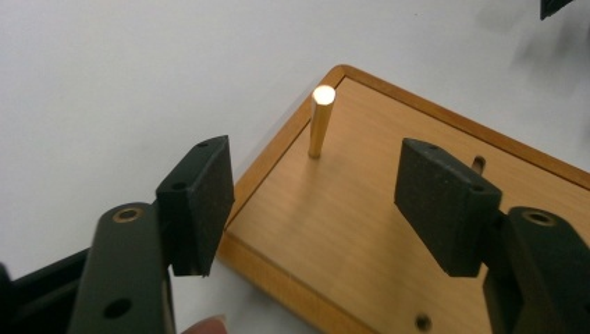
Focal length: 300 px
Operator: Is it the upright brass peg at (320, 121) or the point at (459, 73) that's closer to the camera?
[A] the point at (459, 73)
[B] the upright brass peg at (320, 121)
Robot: B
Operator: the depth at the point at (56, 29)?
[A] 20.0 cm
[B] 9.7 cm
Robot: A
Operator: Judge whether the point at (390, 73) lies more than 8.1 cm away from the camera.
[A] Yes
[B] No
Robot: A
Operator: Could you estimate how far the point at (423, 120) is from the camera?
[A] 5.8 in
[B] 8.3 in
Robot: A
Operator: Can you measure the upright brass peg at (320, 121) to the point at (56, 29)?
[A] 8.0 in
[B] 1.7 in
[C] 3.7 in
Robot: A
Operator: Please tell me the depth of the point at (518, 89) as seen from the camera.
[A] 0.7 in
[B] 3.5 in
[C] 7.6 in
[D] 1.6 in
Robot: C
